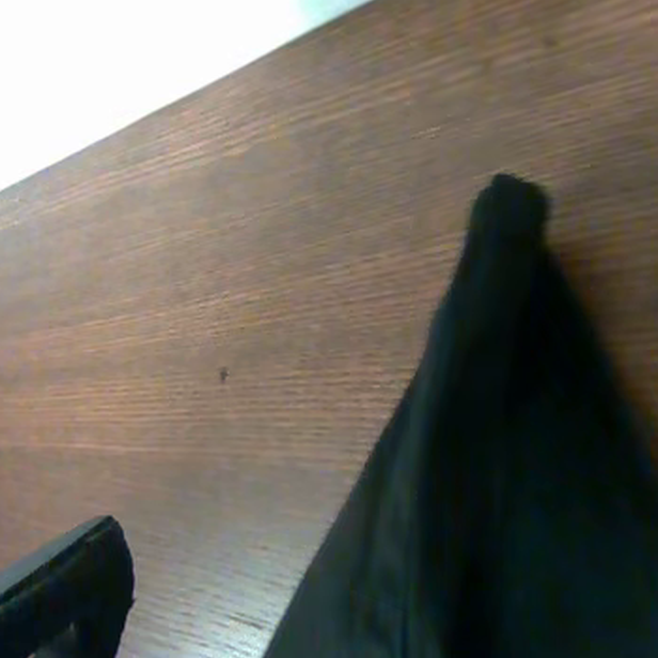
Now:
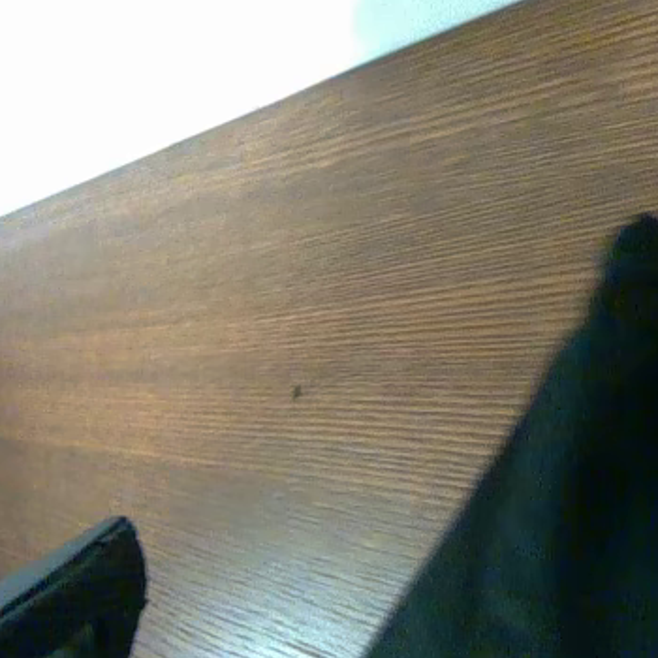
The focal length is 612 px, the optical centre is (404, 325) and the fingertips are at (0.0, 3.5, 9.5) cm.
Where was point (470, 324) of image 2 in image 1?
[374, 295]
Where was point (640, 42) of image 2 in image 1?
[508, 17]
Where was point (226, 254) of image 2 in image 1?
[152, 245]
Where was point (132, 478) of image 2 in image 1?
[77, 472]
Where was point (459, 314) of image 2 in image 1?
[364, 287]
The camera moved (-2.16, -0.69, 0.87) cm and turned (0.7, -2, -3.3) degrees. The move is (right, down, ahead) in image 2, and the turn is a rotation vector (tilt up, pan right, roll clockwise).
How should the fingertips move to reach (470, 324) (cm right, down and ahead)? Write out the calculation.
Match in image 1: (374, 295)
Lens distortion: small
Corrected for the turn = (374, 295) rotated by (-0.7, 2, 3.3) degrees = (397, 301)
Parallax in x = 397 - 470 = -73 px
Pixels from centre = 397 - 404 = -7 px
Depth = (focal length * move right - pixels from centre * move ahead) / parallax = (612 * (-2.16) - (-7) * 0.87) / (-73) = (-1321.92 - (-6.09)) / (-73) = -1315.83 / (-73) = 18.0 cm
Right of the camera = (x - centre x) * depth / focal length = (470 - 404) * 18.0 / 612 = 1.9 cm
Down from the camera = (y - centre y) * depth / focal length = (324 - 325) * 18.0 / 612 = 0.0 cm
Offset = (right, down, depth) - fingertips = (1.9, 0.0, 18.0) - (0.0, 3.5, 9.5) = (1.9, -3.5, 8.5) cm
Would closing now pinch that exact spot? no
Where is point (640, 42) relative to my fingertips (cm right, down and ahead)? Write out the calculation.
Match in image 1: (508, 17)
Lens distortion: small
Corrected for the turn = (508, 17) rotated by (-0.7, 2, 3.3) degrees = (547, 31)
Parallax in x = 547 - 640 = -93 px
Pixels from centre = 547 - 404 = 143 px
Depth = (focal length * move right - pixels from centre * move ahead) / parallax = (612 * (-2.16) - 143 * 0.87) / (-93) = (-1321.92 - 124.41) / (-93) = -1446.33 / (-93) = 15.6 cm
Right of the camera = (x - centre x) * depth / focal length = (640 - 404) * 15.6 / 612 = 6.0 cm
Down from the camera = (y - centre y) * depth / focal length = (42 - 325) * 15.6 / 612 = -7.2 cm
Offset = (right, down, depth) - fingertips = (6.0, -7.2, 15.6) - (0.0, 3.5, 9.5) = (6.0, -10.7, 6.1) cm
Would closing now pinch that exact spot? no
